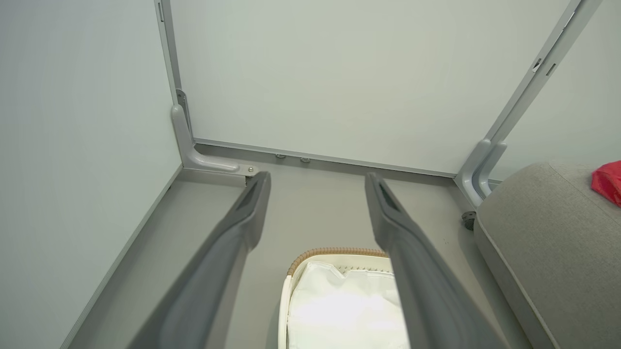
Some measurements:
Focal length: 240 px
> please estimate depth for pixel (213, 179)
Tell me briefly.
The range from the camera to pixel (213, 179) is 74.3 centimeters.
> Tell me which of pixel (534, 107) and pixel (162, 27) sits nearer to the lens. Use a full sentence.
Of pixel (534, 107) and pixel (162, 27), nearest the camera position is pixel (162, 27).
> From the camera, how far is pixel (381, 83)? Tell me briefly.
The distance between the lens and pixel (381, 83) is 66.6 centimeters.
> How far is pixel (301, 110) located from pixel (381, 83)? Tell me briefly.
The 3D distance between pixel (301, 110) and pixel (381, 83) comes to 24.1 centimeters.
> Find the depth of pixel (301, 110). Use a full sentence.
Seen from the camera, pixel (301, 110) lies at a depth of 71.3 centimeters.
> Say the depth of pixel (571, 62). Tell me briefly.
The picture puts pixel (571, 62) at a depth of 62.9 centimeters.
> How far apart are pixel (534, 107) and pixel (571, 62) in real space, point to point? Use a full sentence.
In the real scene, pixel (534, 107) and pixel (571, 62) are separated by 14.7 centimeters, point to point.
